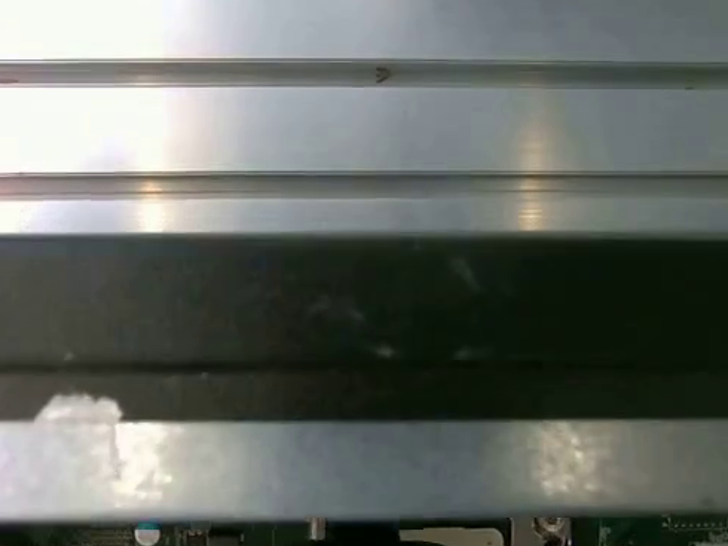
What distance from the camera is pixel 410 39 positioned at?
220mm

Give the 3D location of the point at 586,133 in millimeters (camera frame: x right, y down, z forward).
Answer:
(83, -53, 228)

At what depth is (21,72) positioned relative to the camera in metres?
0.207

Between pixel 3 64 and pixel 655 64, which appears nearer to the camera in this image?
pixel 3 64

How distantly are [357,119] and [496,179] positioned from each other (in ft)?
0.187

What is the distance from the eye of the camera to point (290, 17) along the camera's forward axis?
21.5 cm

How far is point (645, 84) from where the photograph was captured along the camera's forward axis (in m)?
0.231

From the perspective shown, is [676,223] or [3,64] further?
[676,223]

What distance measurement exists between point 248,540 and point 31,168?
152 millimetres

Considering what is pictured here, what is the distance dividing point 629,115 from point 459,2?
0.251ft

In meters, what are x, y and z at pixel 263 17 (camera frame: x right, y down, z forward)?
(-0.037, -0.093, 0.214)

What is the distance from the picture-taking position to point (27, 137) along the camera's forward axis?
20.9 cm

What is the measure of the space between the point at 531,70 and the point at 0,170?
0.199 meters

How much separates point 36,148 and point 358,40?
0.125m

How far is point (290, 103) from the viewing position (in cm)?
22.1

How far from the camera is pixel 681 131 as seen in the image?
0.230 meters

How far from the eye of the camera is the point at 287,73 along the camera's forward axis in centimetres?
21.9

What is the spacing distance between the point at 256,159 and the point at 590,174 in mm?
126

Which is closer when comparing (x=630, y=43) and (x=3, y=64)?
(x=3, y=64)

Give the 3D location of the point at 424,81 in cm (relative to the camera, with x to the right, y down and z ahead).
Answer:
(2.2, -7.2, 22.4)

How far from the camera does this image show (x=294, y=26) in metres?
0.215
